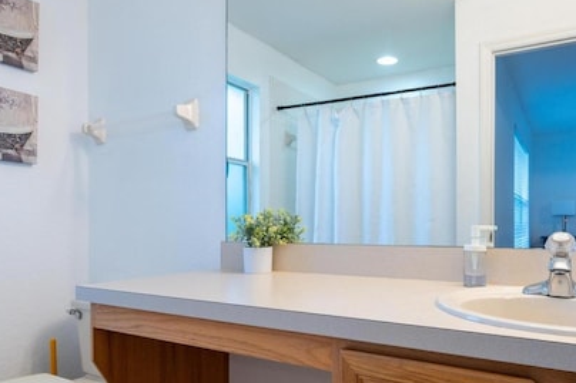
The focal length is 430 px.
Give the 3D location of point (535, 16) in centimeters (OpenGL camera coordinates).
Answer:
(70, 49, -114)

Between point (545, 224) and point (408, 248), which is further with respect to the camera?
point (408, 248)

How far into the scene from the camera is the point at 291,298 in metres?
1.01

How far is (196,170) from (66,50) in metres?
1.00

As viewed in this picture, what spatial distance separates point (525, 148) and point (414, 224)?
0.40 m

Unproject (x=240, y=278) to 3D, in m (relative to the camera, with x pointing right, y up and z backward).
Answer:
(-0.15, -0.29, -1.42)

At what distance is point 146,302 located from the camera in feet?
3.72

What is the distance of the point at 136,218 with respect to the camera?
2061 millimetres

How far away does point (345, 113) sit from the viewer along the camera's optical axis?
1.51 m

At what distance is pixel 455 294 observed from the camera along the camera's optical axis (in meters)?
0.95

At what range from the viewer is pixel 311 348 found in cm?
86

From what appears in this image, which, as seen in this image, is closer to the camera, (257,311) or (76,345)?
(257,311)

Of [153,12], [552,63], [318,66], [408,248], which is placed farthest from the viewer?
[153,12]

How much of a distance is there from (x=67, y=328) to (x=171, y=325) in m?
1.36

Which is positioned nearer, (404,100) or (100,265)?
(404,100)

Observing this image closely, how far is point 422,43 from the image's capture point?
1.33 metres

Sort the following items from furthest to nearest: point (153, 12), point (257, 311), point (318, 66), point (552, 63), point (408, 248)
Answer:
point (153, 12)
point (318, 66)
point (408, 248)
point (552, 63)
point (257, 311)

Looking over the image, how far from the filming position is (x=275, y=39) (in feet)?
5.56

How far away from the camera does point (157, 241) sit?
197 centimetres

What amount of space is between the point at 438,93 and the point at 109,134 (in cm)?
161

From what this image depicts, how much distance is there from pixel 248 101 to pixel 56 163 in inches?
42.1

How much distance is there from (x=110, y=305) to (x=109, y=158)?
116 cm

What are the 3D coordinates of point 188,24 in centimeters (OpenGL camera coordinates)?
(-40, 70, -193)
